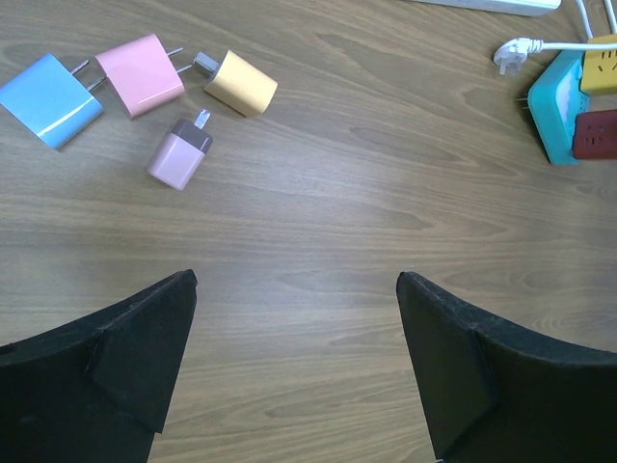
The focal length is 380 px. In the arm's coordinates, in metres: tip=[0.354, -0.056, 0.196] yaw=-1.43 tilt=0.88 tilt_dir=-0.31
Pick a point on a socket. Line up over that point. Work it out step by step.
Socket: at (555, 98)
Spot straight below the gripper: (202, 233)
Gap right in the image ≈ 0.388 m
Gap up in the image ≈ 0.136 m
Image right, in the arm's axes = (cos(yaw), sin(yaw)) = (cos(-1.43), sin(-1.43)) = (0.140, -0.990)
Image up, in the arm's axes = (-sin(yaw), cos(yaw)) = (0.990, 0.140)
Move = gap right × image right + gap up × image up = 0.388 × (0.140, -0.990) + 0.136 × (0.990, 0.140) = (0.189, -0.365) m
Target = tip + move = (0.354, -0.056) + (0.189, -0.365) = (0.543, -0.421) m
Length of the move = √(0.189² + (-0.365)²) = 0.411 m
Lined up already (within 0.02 m)? 0.411 ≥ 0.02, so no
